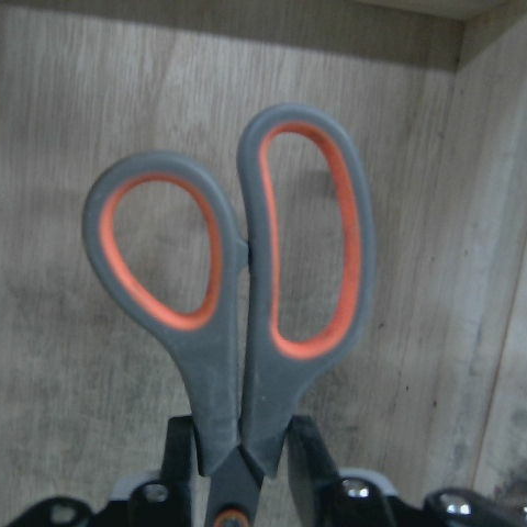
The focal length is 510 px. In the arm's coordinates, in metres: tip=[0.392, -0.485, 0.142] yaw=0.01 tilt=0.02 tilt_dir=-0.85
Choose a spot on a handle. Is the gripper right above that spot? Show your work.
Handle: pixel (199, 339)
Spot straight below the gripper: (241, 448)
Gap right in the picture: about -0.012 m
Gap up in the picture: about 0.043 m
Picture right, in the arm's axes = (cos(yaw), sin(yaw)) = (cos(0.01), sin(0.01)) = (1.000, 0.010)
Picture up, in the arm's axes = (-sin(yaw), cos(yaw)) = (-0.010, 1.000)
Move = gap right * picture right + gap up * picture up = -0.012 * (1.000, 0.010) + 0.043 * (-0.010, 1.000) = (-0.012, 0.043) m
Goal = tip + move = (0.392, -0.485) + (-0.012, 0.043) = (0.380, -0.442) m
Length of the move = sqrt((-0.012)^2 + 0.043^2) = 0.045 m
Lined up (within 0.02 m)? 0.045 >= 0.02, so no
